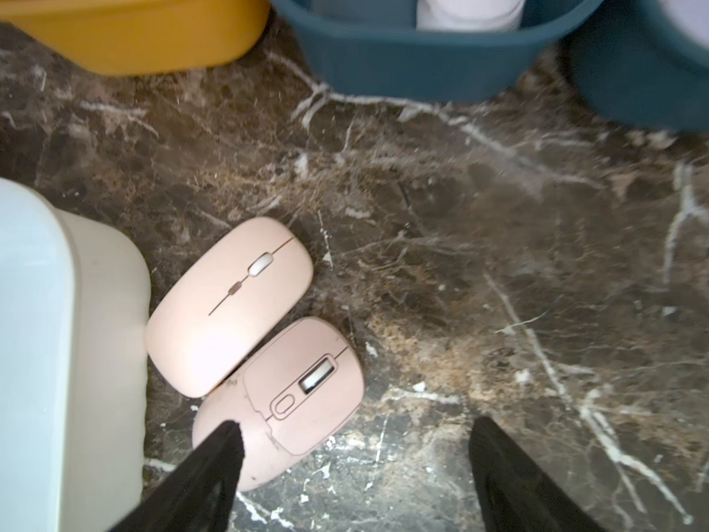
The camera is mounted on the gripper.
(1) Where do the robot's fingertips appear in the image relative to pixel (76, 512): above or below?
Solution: Above
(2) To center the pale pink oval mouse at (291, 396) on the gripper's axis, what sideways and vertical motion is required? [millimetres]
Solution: Left by 34 mm / down by 36 mm
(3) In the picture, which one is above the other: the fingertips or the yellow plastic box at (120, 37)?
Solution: The yellow plastic box at (120, 37)
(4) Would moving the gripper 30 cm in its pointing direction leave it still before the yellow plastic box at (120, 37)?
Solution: No
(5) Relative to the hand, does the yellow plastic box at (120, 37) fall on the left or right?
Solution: Left
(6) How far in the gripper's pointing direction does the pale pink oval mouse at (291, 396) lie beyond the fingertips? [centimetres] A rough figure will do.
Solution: 5 cm
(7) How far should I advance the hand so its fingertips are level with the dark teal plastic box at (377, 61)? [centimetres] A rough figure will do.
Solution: 11 cm
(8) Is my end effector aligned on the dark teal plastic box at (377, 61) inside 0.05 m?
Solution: No
